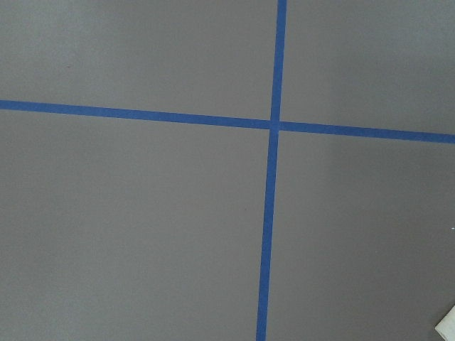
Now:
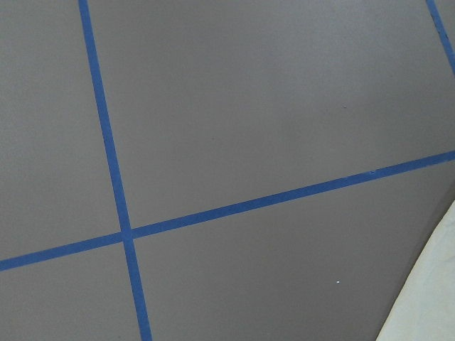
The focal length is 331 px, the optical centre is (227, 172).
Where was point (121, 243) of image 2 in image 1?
[268, 130]
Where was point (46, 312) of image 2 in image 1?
[188, 168]
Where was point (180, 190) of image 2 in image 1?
[333, 100]
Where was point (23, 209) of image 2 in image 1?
[190, 74]
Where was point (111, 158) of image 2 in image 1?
[279, 52]
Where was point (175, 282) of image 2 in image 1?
[305, 179]
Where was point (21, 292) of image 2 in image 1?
[171, 144]
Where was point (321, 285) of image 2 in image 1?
[435, 226]
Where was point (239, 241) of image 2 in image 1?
[373, 162]
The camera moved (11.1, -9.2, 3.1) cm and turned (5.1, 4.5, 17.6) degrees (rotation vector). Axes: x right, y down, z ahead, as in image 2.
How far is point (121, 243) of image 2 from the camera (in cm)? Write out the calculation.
In image 1: (268, 130)
Lens distortion: small
With the camera's turn undone = (268, 130) rotated by (-5.1, -4.5, -17.6) degrees = (232, 153)
Disparity in x = 232 - 121 = 111 px
Pixels from centre = 232 - 227 = 5 px
Depth = (focal length * move right - pixels from centre * move ahead) / disparity = (331 * 11.1 - 5 * 3.1) / 111 = (3674.1 - 15.5) / 111 = 3658.6 / 111 = 33.0 cm
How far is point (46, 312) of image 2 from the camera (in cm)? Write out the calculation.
In image 1: (188, 168)
Lens distortion: small
With the camera's turn undone = (188, 168) rotated by (-5.1, -4.5, -17.6) degrees = (167, 213)
Disparity in x = 167 - 46 = 121 px
Pixels from centre = 167 - 227 = -60 px
Depth = (focal length * move right - pixels from centre * move ahead) / disparity = (331 * 11.1 - (-60) * 3.1) / 121 = (3674.1 - (-186)) / 121 = 3860.1 / 121 = 31.9 cm
